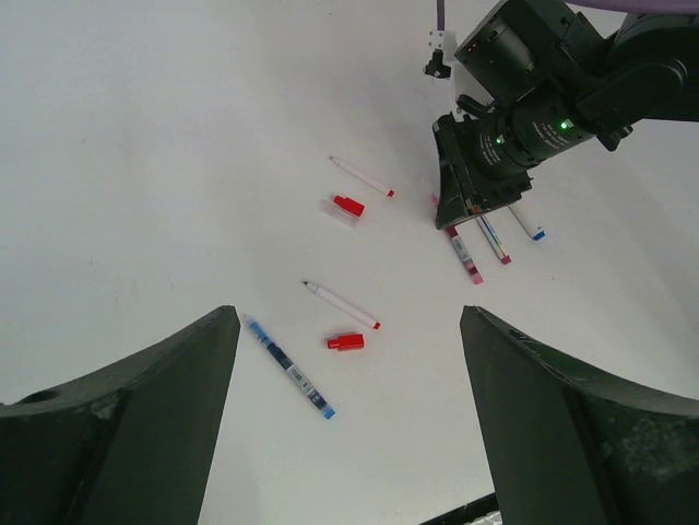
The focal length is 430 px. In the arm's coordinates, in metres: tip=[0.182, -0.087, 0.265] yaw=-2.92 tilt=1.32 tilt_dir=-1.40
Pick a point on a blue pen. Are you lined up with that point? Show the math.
Blue pen: at (314, 396)
Going straight down, the gripper lands at: (294, 406)
Gap right in the image ≈ 0.016 m
Gap up in the image ≈ 0.009 m
Image right, in the arm's axes = (cos(yaw), sin(yaw)) = (cos(-2.92), sin(-2.92)) = (-0.976, -0.220)
Image up, in the arm's axes = (-sin(yaw), cos(yaw)) = (0.220, -0.976)
Move = gap right × image right + gap up × image up = 0.016 × (-0.976, -0.220) + 0.009 × (0.220, -0.976) = (-0.014, -0.012) m
New position = tip + move = (0.182, -0.087) + (-0.014, -0.012) = (0.168, -0.099) m
Length of the move = √((-0.014)² + (-0.012)²) = 0.018 m
Lined up (within 0.02 m)? 0.018 < 0.02, so yes
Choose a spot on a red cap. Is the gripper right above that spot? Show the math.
Red cap: at (351, 341)
Going straight down, the gripper lands at: (294, 406)
Gap right in the image ≈ 0.050 m
Gap up in the image ≈ 0.058 m
Image right, in the arm's axes = (cos(yaw), sin(yaw)) = (cos(-2.92), sin(-2.92)) = (-0.976, -0.220)
Image up, in the arm's axes = (-sin(yaw), cos(yaw)) = (0.220, -0.976)
Move = gap right × image right + gap up × image up = 0.050 × (-0.976, -0.220) + 0.058 × (0.220, -0.976) = (-0.036, -0.068) m
New position = tip + move = (0.182, -0.087) + (-0.036, -0.068) = (0.146, -0.155) m
Length of the move = √((-0.036)² + (-0.068)²) = 0.077 m
Lined up (within 0.02 m)? 0.077 ≥ 0.02, so no
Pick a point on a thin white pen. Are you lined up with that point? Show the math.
Thin white pen: at (367, 319)
Going straight down, the gripper lands at: (294, 406)
Gap right in the image ≈ 0.068 m
Gap up in the image ≈ 0.082 m
Image right, in the arm's axes = (cos(yaw), sin(yaw)) = (cos(-2.92), sin(-2.92)) = (-0.976, -0.220)
Image up, in the arm's axes = (-sin(yaw), cos(yaw)) = (0.220, -0.976)
Move = gap right × image right + gap up × image up = 0.068 × (-0.976, -0.220) + 0.082 × (0.220, -0.976) = (-0.048, -0.095) m
New position = tip + move = (0.182, -0.087) + (-0.048, -0.095) = (0.134, -0.182) m
Length of the move = √((-0.048)² + (-0.095)²) = 0.106 m
Lined up (within 0.02 m)? 0.106 ≥ 0.02, so no
